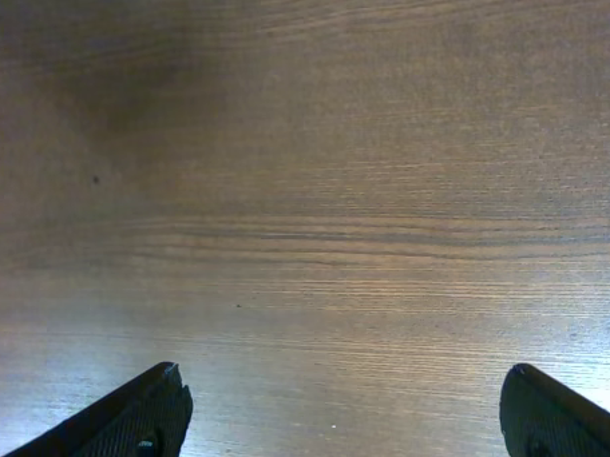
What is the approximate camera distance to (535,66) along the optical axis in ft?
0.923

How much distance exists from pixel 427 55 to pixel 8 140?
0.382m

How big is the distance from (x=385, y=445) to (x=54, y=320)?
0.317 m

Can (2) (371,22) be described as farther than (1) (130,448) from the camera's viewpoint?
Yes

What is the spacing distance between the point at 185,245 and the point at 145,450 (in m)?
0.300

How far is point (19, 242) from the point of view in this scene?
0.426m

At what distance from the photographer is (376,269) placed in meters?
0.323

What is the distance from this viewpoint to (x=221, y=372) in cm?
36.8

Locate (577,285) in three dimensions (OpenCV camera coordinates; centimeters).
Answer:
(18.6, 3.9, 28.1)

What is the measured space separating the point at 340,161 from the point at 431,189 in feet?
0.233

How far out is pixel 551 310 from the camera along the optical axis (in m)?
0.286

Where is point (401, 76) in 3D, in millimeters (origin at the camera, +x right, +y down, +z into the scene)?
(71, -110, 309)

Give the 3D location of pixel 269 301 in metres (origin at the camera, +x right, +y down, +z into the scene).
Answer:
(-0.027, 0.058, 0.351)

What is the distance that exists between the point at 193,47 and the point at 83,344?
28.0 cm

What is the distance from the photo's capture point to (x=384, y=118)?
0.315m

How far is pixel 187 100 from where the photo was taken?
0.364 meters

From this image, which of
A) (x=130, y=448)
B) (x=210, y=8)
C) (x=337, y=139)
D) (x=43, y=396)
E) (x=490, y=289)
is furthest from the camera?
(x=43, y=396)

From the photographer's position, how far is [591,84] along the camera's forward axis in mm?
271

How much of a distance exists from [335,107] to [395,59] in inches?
2.19

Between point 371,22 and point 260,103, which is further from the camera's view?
point 260,103

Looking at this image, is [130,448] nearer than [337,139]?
Yes

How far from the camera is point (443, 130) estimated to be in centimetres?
30.3

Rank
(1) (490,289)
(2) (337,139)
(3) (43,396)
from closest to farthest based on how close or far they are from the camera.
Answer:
(1) (490,289)
(2) (337,139)
(3) (43,396)
